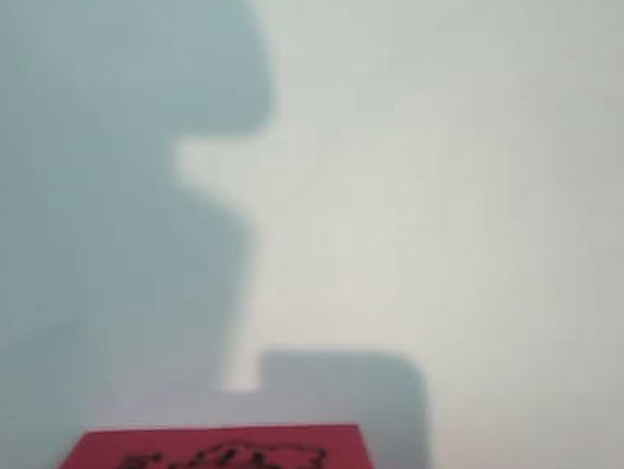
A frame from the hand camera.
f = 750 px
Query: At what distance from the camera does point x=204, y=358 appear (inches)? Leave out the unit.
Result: 5.5
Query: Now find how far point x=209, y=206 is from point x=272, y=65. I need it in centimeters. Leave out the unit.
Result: 2.8
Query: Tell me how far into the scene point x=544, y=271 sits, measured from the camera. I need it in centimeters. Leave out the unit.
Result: 14.1
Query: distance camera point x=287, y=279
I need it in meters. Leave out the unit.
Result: 0.139
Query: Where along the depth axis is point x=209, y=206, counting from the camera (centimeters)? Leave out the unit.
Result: 13.7
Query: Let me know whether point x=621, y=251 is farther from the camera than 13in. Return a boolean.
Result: False
